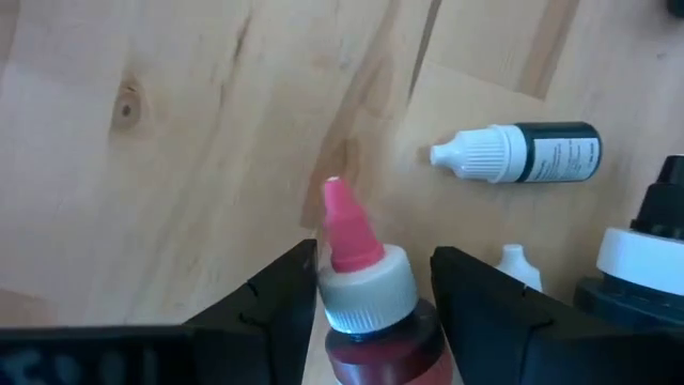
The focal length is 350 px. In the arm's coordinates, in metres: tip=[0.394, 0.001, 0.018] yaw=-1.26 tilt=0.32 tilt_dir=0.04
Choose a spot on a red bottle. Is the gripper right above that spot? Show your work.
Red bottle: at (369, 305)
Spot straight below the gripper: (377, 256)
Offset right in the image: about -0.006 m
Offset up in the image: about -0.008 m
Image right, in the arm's axes = (cos(yaw), sin(yaw)) = (cos(-1.26), sin(-1.26)) = (0.306, -0.952)
Image up, in the arm's axes = (-sin(yaw), cos(yaw)) = (0.952, 0.306)
Move = offset right * image right + offset up * image up = -0.006 * (0.306, -0.952) + (-0.008) * (0.952, 0.306) = (-0.009, 0.003) m
Target = tip + move = (0.394, 0.001) + (-0.009, 0.003) = (0.385, 0.004) m
Length of the move = sqrt((-0.009)^2 + 0.003^2) = 0.009 m
Lined up (within 0.02 m)? 0.009 < 0.02, so yes
